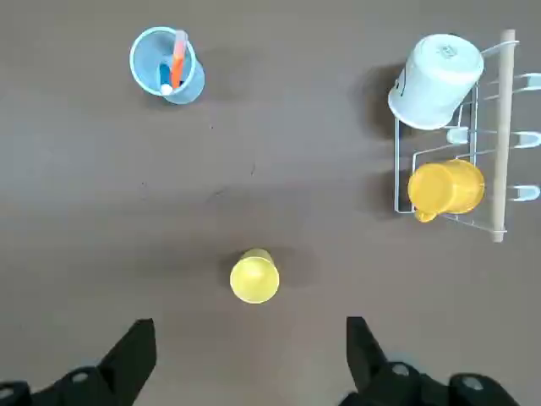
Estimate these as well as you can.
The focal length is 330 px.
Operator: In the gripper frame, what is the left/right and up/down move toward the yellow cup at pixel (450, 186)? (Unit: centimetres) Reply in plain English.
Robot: The sideways and vertical offset from the gripper's axis to the yellow cup at pixel (450, 186) is 22.8 cm right and 4.8 cm up.
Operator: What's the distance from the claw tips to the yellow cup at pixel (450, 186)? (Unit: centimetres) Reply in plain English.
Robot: The Euclidean distance from the gripper fingertips to the yellow cup at pixel (450, 186) is 34.5 cm.
